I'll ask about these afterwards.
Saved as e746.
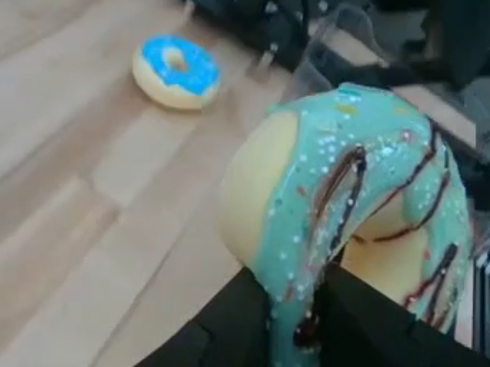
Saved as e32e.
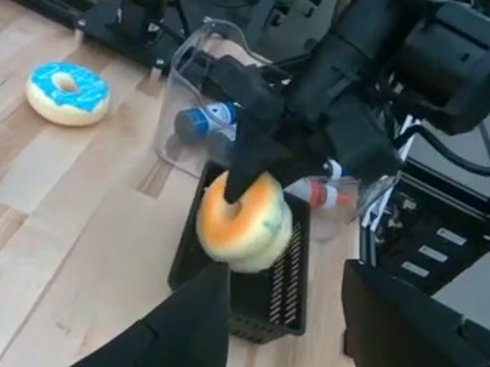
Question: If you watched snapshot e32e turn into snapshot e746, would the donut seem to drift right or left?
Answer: right

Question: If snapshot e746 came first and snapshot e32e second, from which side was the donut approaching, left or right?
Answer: right

